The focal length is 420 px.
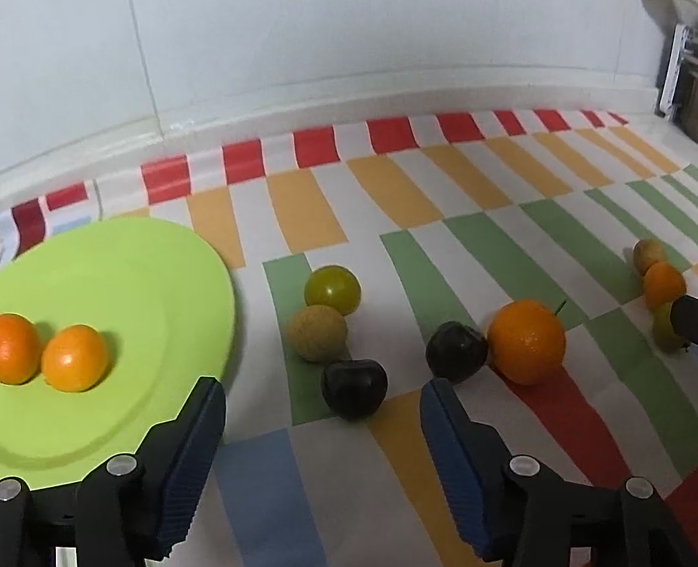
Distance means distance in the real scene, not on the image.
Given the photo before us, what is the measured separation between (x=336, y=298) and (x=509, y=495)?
14.8 cm

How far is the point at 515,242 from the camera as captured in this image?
0.868ft

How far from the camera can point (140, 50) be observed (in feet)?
0.870

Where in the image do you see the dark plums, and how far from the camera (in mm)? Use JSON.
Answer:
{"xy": [354, 387], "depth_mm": 167}

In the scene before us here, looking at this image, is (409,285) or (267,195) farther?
(267,195)

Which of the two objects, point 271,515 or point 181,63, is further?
point 181,63

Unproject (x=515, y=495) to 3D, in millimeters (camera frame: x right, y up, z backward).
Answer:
(34, -43, -71)

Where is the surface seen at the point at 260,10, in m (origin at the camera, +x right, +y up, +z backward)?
(-0.069, 0.225, -0.281)

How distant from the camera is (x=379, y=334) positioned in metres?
0.212

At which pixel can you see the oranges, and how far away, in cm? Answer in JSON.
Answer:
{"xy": [75, 367], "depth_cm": 16.7}

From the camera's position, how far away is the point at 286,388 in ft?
0.619

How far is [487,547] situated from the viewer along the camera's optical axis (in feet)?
0.207

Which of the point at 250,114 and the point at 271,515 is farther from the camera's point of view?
the point at 250,114

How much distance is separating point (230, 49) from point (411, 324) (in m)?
0.264

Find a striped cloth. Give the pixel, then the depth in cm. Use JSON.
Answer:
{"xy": [300, 551], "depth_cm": 13.4}

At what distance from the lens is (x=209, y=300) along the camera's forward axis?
209 millimetres

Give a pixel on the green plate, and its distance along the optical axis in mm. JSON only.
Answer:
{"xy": [166, 281], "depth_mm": 227}

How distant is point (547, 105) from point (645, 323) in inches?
12.73

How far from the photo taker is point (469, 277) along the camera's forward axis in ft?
0.792

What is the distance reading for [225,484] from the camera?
0.153 meters

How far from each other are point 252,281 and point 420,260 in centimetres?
10.2
